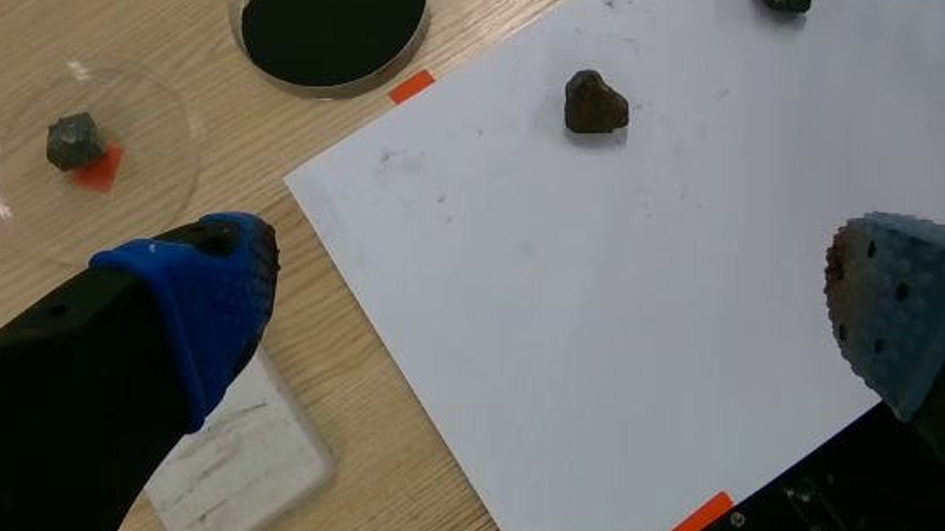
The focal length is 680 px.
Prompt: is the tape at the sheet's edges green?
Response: no, it's orange-red

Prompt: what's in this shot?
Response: A gripper with blue textured fingertips is over a wood-grain table with a white sheet, a few small dark stones, round dishes and a pale slab with dark streaks.

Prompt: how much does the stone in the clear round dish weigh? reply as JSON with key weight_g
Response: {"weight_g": null, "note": "can't tell weight from a photo"}

Prompt: So how far away from us is the white paper sheet at (663, 343) in this picture? Give it in cm. A rough figure will do. Answer in JSON.
Response: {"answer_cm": 27}

